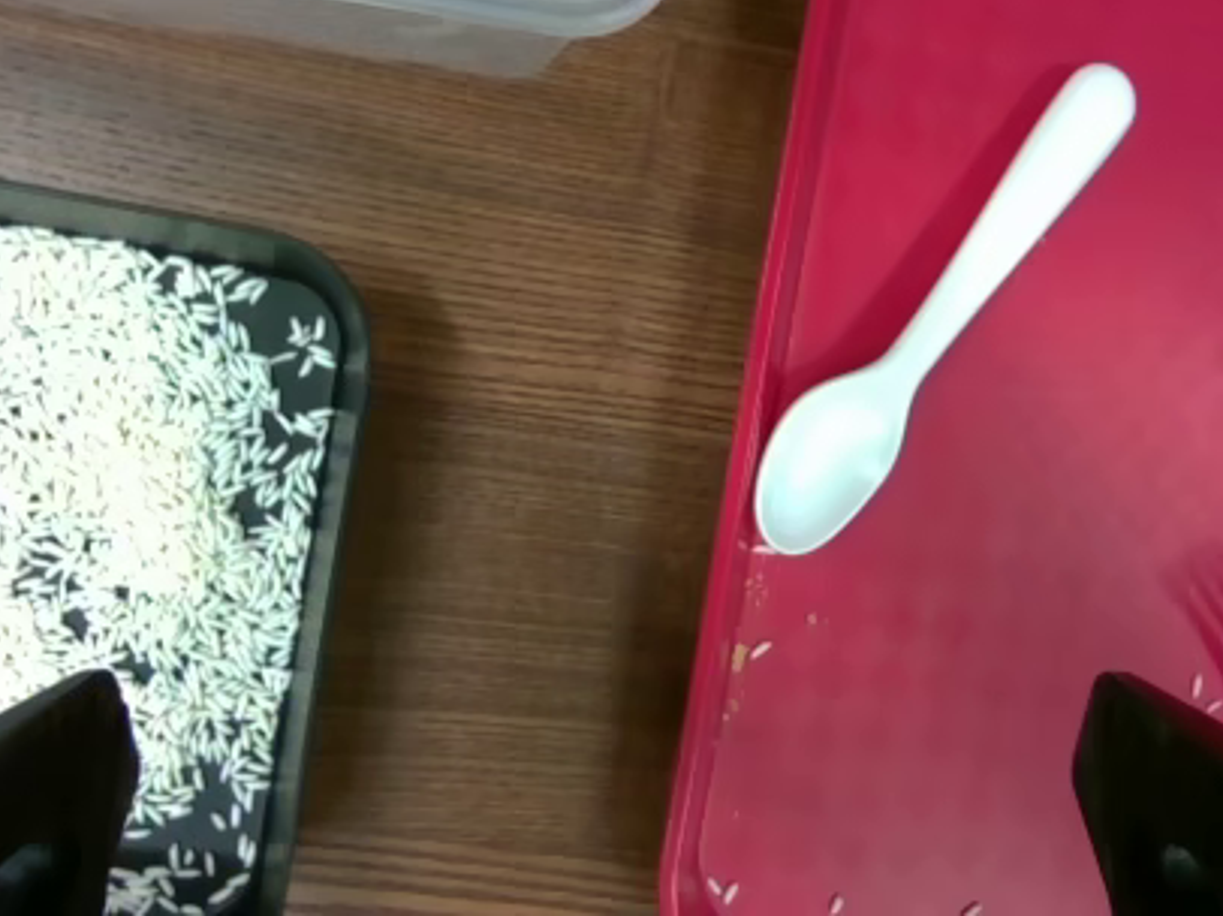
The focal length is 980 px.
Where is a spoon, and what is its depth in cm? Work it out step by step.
Pixel: (841, 423)
Edges: (763, 536), (1126, 82)
Size in pixels = √((1126 − 763)² + (536 − 82)²) = 581 px
Real size ≈ 15.8 cm
Distance = focal length × real size ÷ size in pixels = 980 × 15.8 ÷ 581 = 26.7 cm
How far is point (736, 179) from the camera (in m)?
0.258
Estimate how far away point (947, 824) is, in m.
0.286
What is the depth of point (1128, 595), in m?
0.289
